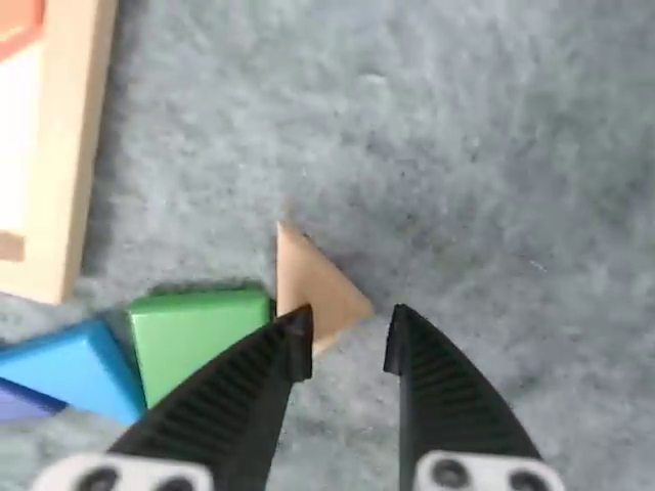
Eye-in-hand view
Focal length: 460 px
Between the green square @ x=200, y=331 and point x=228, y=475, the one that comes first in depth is point x=228, y=475.
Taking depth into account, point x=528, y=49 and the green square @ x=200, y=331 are 0.10m apart.
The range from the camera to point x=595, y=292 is 0.12m.
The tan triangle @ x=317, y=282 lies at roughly 0.12m from the camera.
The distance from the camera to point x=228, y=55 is 0.10m.
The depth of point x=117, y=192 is 0.11m.
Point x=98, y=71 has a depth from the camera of 0.10m.
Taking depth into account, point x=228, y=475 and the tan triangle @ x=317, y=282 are 0.05m apart.
